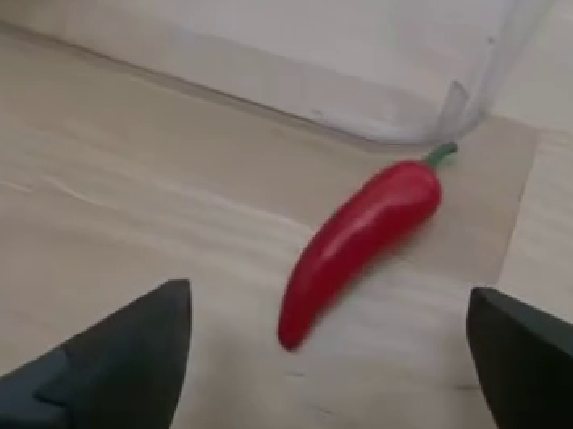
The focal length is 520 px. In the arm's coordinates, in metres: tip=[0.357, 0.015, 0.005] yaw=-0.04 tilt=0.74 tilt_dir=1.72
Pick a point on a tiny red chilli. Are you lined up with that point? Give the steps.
Tiny red chilli: pixel (397, 200)
Going straight down, the gripper lands at: (344, 320)
Error right in the image ≈ 0.015 m
Error up in the image ≈ 0.027 m
Image right, in the arm's axes = (cos(yaw), sin(yaw)) = (cos(-0.04), sin(-0.04)) = (0.999, -0.040)
Image up, in the arm's axes = (-sin(yaw), cos(yaw)) = (0.040, 0.999)
Move = error right × image right + error up × image up = 0.015 × (0.999, -0.040) + 0.027 × (0.040, 0.999) = (0.016, 0.026) m
Goal = tip + move = (0.357, 0.015) + (0.016, 0.026) = (0.373, 0.041) m
Distance to move = √(0.016² + 0.026²) = 0.031 m
Lined up (within 0.02 m)? 0.031 ≥ 0.02, so no
